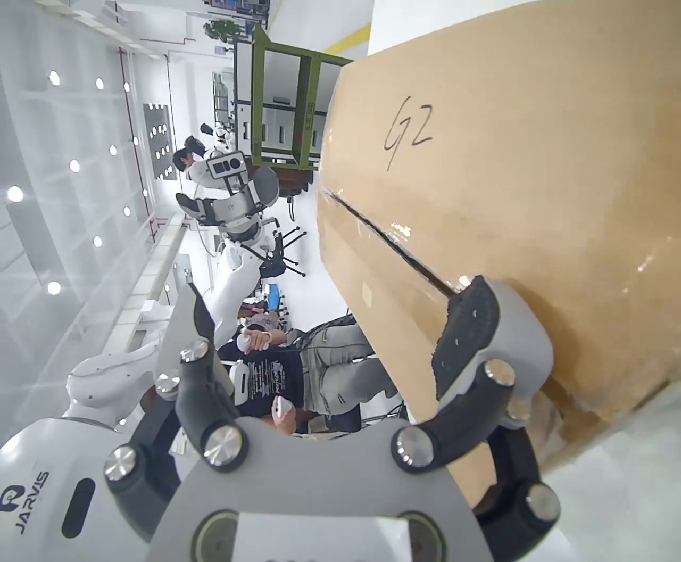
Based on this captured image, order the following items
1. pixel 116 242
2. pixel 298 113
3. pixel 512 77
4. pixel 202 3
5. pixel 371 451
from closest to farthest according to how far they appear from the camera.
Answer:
pixel 371 451 → pixel 512 77 → pixel 298 113 → pixel 202 3 → pixel 116 242

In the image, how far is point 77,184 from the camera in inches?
158.15

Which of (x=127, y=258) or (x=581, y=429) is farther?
(x=127, y=258)

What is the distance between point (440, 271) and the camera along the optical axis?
0.12m

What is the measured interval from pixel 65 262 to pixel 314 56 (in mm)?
5043

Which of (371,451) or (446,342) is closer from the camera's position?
(371,451)

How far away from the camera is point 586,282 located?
65mm

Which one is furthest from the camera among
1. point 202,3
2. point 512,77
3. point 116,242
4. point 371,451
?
point 116,242

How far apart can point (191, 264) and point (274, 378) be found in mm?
5425

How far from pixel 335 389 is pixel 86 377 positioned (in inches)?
30.01

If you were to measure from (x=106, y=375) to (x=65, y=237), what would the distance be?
5236 mm

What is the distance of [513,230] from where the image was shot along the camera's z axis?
0.277 ft

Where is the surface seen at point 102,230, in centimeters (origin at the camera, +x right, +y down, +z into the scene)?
(-446.2, -76.3, 455.4)

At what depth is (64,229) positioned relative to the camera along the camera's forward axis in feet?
12.35

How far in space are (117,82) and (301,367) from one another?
285.91 inches

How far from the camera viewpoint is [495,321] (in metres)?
0.07

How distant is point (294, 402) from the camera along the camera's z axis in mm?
1071

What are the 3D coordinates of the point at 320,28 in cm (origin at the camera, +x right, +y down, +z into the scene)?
(-15.1, -225.6, 220.8)

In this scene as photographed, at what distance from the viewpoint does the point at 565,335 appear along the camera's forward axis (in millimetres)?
71

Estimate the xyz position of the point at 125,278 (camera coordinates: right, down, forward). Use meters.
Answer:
(-4.320, 0.163, 4.974)

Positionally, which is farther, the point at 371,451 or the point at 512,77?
the point at 512,77

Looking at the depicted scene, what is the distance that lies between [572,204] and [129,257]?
6.72m

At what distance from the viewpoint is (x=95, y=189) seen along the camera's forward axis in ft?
14.49
